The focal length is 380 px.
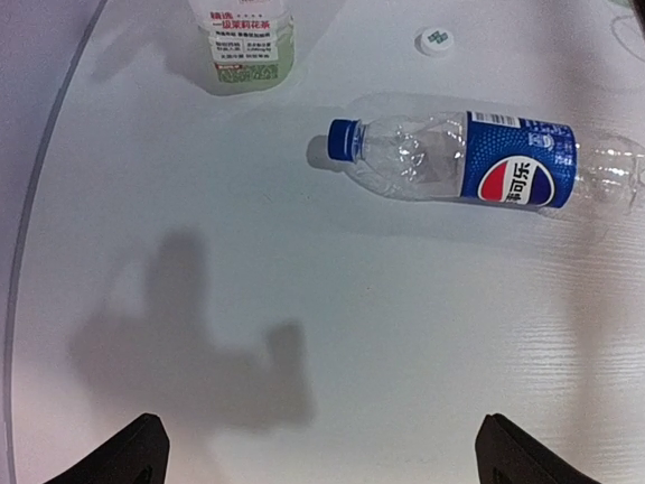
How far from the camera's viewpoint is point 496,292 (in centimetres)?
25.5

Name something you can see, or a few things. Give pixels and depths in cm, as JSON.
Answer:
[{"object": "wider bottle", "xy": [244, 38], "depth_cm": 26.6}, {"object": "Pepsi bottle", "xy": [491, 161], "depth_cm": 22.1}]

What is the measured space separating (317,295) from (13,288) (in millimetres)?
404

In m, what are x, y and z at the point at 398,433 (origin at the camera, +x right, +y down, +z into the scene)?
(0.056, 0.140, 0.251)

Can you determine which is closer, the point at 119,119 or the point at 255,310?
the point at 255,310

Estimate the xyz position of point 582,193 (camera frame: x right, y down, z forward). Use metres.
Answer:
(0.206, -0.039, 0.252)

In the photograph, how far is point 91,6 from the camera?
0.453 metres

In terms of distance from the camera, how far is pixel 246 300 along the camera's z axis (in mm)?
295

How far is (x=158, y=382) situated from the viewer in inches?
11.82

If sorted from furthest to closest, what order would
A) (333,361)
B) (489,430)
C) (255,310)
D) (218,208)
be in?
(218,208), (255,310), (333,361), (489,430)

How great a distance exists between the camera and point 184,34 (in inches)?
14.77

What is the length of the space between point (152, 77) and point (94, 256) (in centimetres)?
20.5

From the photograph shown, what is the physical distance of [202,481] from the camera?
0.274 meters

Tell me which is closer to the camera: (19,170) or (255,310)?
(255,310)

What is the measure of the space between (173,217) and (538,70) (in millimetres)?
355

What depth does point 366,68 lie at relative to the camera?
0.312 meters

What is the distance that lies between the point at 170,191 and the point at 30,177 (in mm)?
270

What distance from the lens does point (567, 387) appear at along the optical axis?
0.229m
